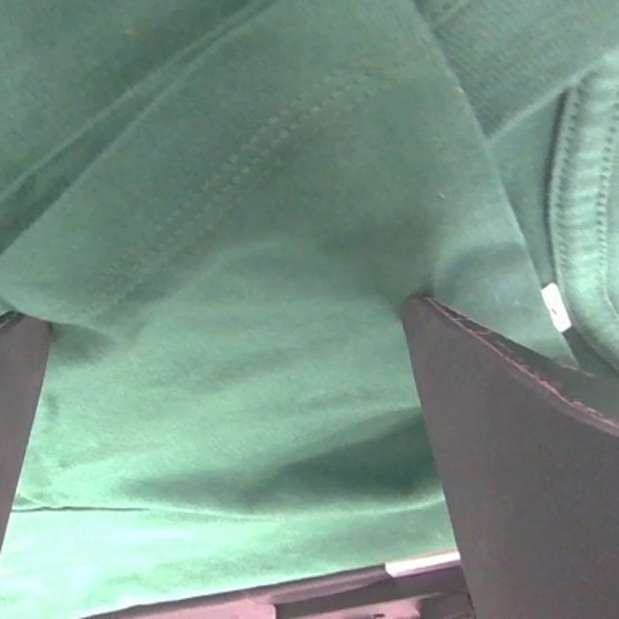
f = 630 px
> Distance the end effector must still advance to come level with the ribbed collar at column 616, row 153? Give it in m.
Roughly 0.024 metres
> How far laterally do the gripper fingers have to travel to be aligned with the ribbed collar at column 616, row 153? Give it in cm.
8.6 centimetres right
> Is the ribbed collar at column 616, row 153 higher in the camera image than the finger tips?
Yes
